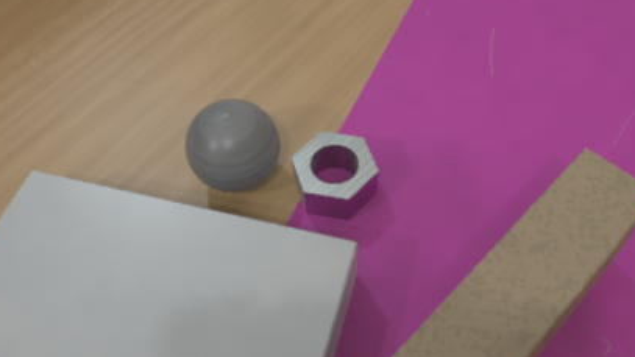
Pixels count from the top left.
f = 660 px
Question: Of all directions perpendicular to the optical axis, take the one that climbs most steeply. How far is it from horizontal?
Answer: 35°

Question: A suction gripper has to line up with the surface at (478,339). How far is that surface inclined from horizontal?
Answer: 0°

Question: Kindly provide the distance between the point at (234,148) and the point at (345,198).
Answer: 5 cm

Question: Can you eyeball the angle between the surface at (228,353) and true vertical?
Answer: 90°

